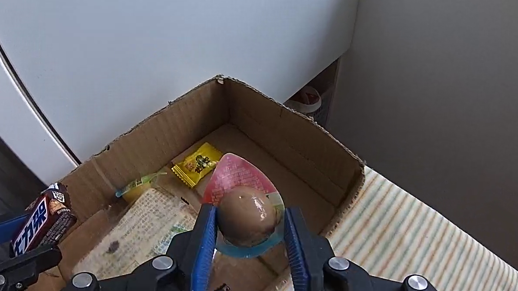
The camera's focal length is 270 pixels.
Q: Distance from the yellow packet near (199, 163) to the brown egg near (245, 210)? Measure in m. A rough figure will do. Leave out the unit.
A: 0.14
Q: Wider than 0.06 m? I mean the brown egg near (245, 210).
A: No
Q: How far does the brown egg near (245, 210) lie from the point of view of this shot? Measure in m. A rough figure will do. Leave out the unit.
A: 0.11
